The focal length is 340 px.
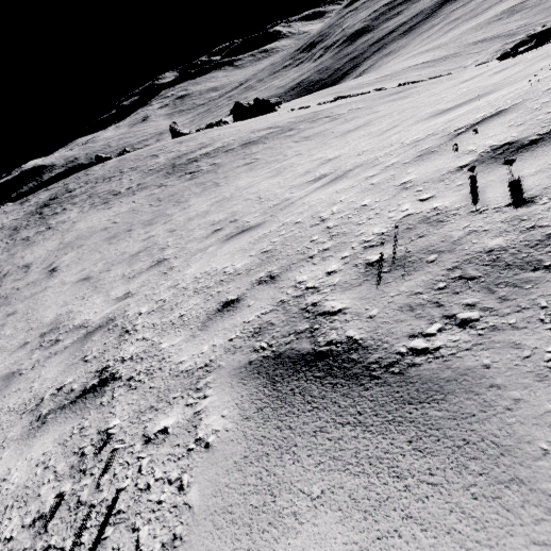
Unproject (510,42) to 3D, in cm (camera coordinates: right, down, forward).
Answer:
(2297, -2284, 3135)

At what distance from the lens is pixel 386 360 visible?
4.31 feet

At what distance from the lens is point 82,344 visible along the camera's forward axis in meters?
4.79

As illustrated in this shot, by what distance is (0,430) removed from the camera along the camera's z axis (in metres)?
3.65

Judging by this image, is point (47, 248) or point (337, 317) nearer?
point (337, 317)

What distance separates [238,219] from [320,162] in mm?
2300

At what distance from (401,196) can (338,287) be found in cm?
107

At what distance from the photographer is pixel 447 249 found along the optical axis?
5.44 feet

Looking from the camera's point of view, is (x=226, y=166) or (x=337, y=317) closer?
(x=337, y=317)

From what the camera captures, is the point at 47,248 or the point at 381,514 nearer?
the point at 381,514

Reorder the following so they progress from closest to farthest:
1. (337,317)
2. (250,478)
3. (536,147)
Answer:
(250,478), (337,317), (536,147)

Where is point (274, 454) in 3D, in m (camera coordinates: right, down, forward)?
(0.00, 0.66, 1.27)

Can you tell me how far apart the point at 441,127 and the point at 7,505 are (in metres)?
5.10

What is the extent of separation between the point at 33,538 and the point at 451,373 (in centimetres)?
210

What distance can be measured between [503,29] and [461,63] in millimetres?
20544

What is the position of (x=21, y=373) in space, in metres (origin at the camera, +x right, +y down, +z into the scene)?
(-3.64, 1.42, 5.24)

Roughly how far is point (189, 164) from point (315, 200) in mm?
19201

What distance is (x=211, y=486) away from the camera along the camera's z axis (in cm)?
134

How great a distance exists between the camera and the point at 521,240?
139 centimetres

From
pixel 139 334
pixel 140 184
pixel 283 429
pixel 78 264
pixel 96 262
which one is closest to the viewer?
pixel 283 429

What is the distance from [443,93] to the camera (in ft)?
23.9

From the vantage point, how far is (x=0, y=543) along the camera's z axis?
191 centimetres

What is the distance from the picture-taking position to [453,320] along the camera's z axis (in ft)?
4.16
